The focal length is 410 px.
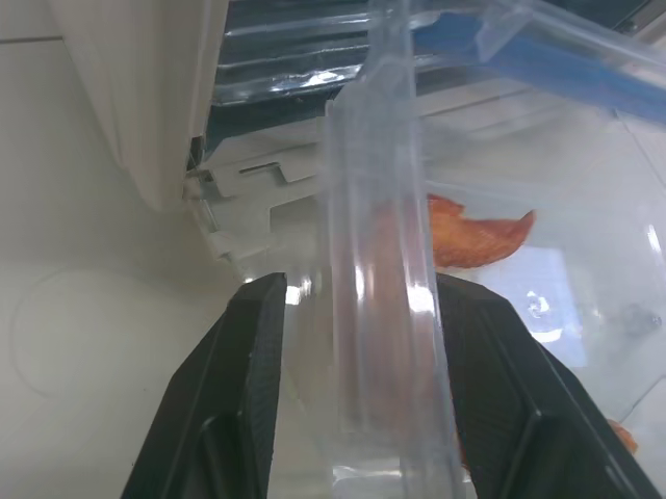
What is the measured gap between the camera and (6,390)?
121 millimetres

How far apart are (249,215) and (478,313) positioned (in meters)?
0.093

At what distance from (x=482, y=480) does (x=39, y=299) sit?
139 mm

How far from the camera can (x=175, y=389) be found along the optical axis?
0.211 feet

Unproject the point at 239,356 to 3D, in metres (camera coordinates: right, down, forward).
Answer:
(-0.015, 0.017, 0.066)

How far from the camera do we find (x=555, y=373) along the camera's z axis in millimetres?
63

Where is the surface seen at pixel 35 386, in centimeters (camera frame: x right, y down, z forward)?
(-9.1, 4.1, 12.4)

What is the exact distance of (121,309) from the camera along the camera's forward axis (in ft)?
0.450

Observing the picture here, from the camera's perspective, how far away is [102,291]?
138 millimetres

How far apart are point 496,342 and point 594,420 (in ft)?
0.056

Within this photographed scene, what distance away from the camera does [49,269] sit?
0.136 metres

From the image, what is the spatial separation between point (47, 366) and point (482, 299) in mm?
130

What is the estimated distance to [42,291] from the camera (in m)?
0.133

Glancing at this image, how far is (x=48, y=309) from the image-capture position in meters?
0.132

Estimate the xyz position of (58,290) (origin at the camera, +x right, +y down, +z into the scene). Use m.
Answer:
(-0.091, 0.013, 0.135)

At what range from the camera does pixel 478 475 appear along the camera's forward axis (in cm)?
6.8
